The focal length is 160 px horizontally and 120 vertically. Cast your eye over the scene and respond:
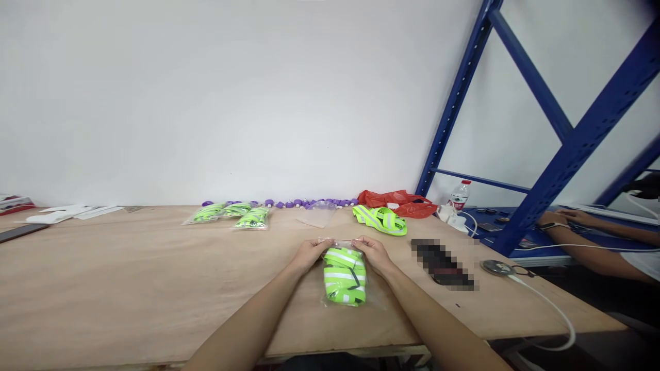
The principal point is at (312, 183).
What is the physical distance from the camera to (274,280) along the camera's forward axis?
317mm

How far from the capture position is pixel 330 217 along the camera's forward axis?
665 mm

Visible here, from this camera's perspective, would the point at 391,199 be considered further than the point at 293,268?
Yes

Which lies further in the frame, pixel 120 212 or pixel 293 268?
pixel 120 212

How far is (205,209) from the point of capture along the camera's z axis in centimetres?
68.8

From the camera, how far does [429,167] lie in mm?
758

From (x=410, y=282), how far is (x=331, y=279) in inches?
6.27

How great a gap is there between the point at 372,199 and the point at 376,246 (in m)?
0.385

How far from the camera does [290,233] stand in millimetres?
559

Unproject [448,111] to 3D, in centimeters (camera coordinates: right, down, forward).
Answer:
(54.9, -38.7, 64.4)

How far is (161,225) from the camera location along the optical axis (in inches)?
23.85

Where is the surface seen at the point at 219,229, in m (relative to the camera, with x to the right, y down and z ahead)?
(-0.338, 0.221, 0.580)

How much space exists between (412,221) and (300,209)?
0.472 metres

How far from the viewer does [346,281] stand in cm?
33.3

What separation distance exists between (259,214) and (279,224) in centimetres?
9.1

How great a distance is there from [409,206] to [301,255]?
1.920ft

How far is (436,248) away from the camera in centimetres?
52.9

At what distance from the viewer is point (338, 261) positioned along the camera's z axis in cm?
36.7

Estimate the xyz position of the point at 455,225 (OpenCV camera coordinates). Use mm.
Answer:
(577, 219, 641)

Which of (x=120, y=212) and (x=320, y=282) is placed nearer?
(x=320, y=282)

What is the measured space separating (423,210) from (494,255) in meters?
0.270
